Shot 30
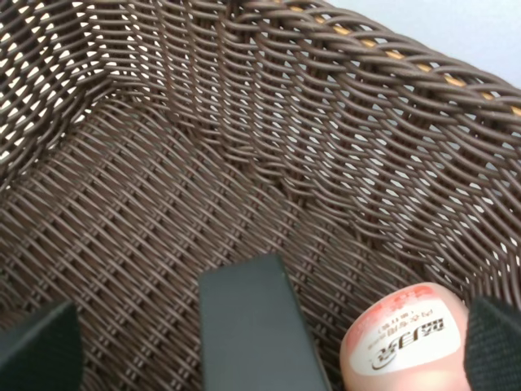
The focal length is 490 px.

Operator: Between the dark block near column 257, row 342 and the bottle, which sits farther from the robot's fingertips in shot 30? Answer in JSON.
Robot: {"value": "bottle"}
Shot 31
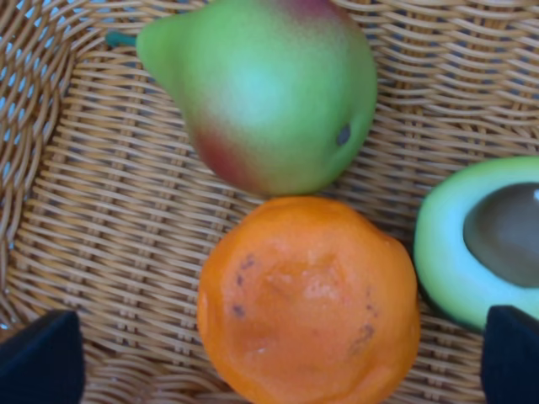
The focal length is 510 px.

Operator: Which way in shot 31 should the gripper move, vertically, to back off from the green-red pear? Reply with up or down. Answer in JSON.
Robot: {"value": "down"}
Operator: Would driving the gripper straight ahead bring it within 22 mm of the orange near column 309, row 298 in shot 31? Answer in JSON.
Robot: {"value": true}
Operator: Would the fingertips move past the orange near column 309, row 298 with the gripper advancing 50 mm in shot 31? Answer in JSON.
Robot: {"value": true}
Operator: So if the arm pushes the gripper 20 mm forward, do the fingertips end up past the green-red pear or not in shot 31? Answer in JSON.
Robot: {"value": false}
